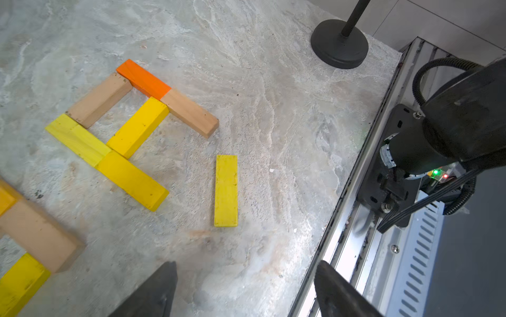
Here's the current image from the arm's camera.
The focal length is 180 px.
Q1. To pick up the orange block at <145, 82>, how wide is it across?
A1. 3.1 centimetres

